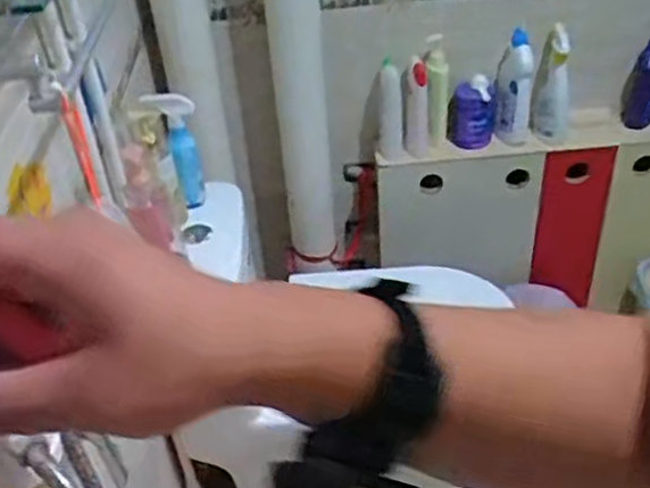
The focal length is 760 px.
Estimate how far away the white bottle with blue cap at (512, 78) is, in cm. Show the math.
Edges: (519, 27), (508, 144)
Physical size ≈ 25.8 cm
Size in pixels = √((519 - 508)² + (144 - 27)²) = 118 px
Distance = focal length × physical size / size in pixels = 760 × 25.8 / 118 = 166.2 cm
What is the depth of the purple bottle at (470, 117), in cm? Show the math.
Edges: (475, 75), (471, 150)
Physical size ≈ 16.9 cm
Size in pixels = √((475 - 471)² + (150 - 75)²) = 75 px
Distance = focal length × physical size / size in pixels = 760 × 16.9 / 75 = 171.3 cm
